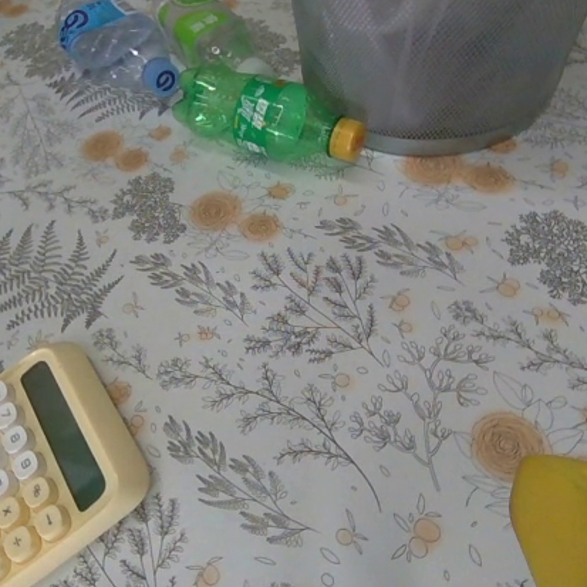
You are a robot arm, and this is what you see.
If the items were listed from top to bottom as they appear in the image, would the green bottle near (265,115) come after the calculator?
no
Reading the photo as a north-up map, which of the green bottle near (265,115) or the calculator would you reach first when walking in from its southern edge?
the calculator
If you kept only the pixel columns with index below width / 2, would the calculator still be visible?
yes
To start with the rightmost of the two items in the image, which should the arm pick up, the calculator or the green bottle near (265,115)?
the green bottle
